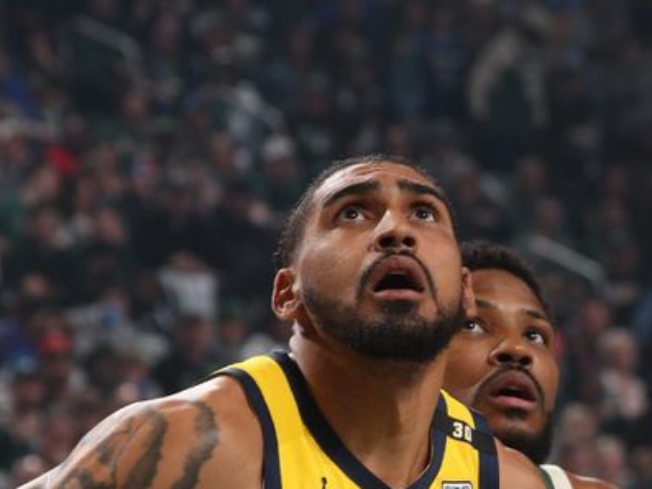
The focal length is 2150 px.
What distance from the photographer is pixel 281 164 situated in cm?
1443

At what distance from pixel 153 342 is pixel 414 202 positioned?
9016 mm

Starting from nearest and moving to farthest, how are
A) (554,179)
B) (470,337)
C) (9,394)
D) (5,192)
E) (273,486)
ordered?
(273,486), (470,337), (9,394), (5,192), (554,179)

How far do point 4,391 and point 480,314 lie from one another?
6896 mm

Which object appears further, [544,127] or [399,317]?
[544,127]

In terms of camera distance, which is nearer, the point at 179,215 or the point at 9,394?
the point at 9,394

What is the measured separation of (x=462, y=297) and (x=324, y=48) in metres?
13.3

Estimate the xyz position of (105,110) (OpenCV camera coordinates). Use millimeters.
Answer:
(-1548, -942, 15177)

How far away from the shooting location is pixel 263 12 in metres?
16.8

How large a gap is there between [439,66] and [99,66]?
2.72 meters

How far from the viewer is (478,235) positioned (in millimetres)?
13989

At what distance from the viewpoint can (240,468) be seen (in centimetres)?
309

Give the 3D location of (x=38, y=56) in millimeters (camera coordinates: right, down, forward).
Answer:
(-2029, -1328, 15238)

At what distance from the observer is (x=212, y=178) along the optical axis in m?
14.2

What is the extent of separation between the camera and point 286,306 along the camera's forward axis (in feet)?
11.1

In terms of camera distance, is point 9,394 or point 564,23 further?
point 564,23

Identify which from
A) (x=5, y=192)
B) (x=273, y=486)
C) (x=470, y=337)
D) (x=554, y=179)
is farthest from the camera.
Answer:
(x=554, y=179)

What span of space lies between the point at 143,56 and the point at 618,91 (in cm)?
387

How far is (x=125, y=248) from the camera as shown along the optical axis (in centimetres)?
1298

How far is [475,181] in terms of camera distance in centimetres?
1493

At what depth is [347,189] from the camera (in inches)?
133

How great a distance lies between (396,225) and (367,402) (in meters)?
0.28

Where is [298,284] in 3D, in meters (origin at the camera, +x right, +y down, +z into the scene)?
(-0.04, 0.06, 3.35)
